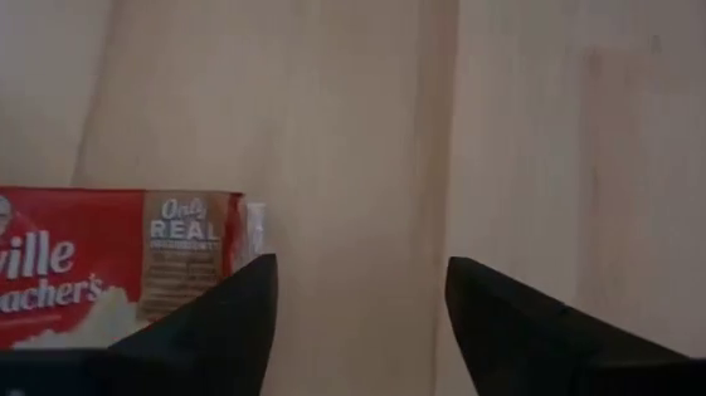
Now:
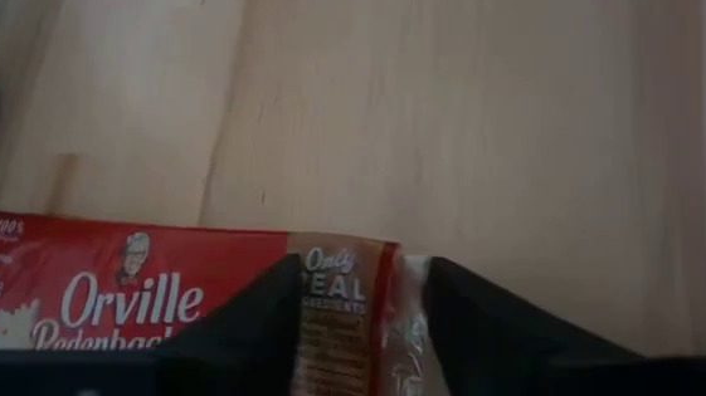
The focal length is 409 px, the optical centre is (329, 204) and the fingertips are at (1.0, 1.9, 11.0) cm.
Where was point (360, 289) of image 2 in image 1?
[214, 231]
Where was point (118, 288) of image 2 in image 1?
out of view
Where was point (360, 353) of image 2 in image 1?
[215, 280]
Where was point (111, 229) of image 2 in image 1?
out of view
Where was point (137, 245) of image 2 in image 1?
out of view
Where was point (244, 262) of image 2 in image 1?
[109, 217]
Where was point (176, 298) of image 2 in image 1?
[48, 252]
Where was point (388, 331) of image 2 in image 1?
[235, 258]
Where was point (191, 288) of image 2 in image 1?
[62, 242]
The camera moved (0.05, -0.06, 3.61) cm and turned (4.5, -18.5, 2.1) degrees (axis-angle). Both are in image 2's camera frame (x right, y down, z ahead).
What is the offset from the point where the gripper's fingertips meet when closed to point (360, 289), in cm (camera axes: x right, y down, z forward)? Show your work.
In image 1: (214, 231)
Lens distortion: small
Corrected for the turn = (214, 231) rotated by (-4.5, 18.5, -2.1) degrees = (350, 264)
Shift in y = 264 − 289 = -25 px
Pixels from centre = 264 − 204 = 60 px
Depth = (focal length × move down − pixels from centre × move ahead) / shift = (409 × (-0.06) − 60 × 3.61) / (-25) = (-24.54 − 216.6) / (-25) = -241.14 / (-25) = 9.6 cm
Right of the camera = (x − centre x) × depth / focal length = (360 − 329) × 9.6 / 409 = 0.7 cm
Down from the camera = (y − centre y) × depth / focal length = (289 − 204) × 9.6 / 409 = 2.0 cm
From the fingertips = (right, down, depth) − fingertips = (0.7, 2.0, 9.6) − (1.0, 1.9, 11.0) = (-0.3, 0.1, -1.4) cm
Would closing now pinch that exact spot? yes
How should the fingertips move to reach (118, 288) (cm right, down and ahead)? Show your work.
In image 1: out of view, so can't triangulate
Depth by eye ≈ 12.0 cm
Right of the camera = (x − centre x) × depth / focal length = (118 − 329) × 12.0 / 409 = -6.2 cm
Down from the camera = (y − centre y) × depth / focal length = (288 − 204) × 12.0 / 409 = 2.5 cm
From the fingertips = (right, down, depth) − fingertips = (-6.2, 2.5, 12.0) − (1.0, 1.9, 11.0) = (-7.2, 0.6, 1.0) cm
Would closing now pinch that exact spot? no
